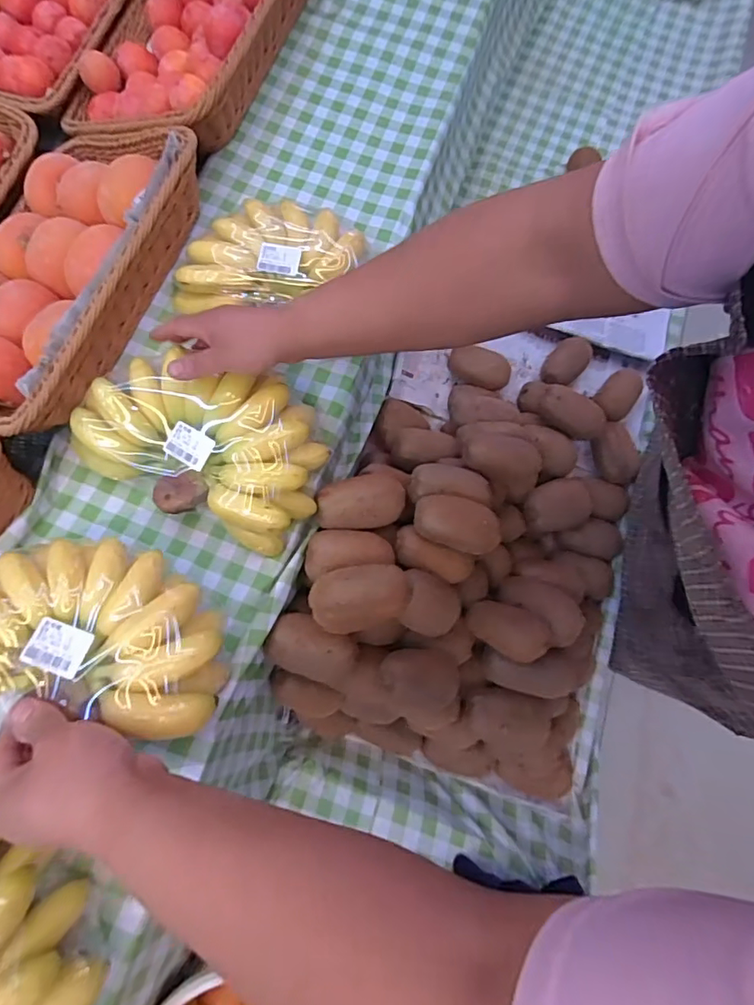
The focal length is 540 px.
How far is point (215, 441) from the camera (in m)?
0.45
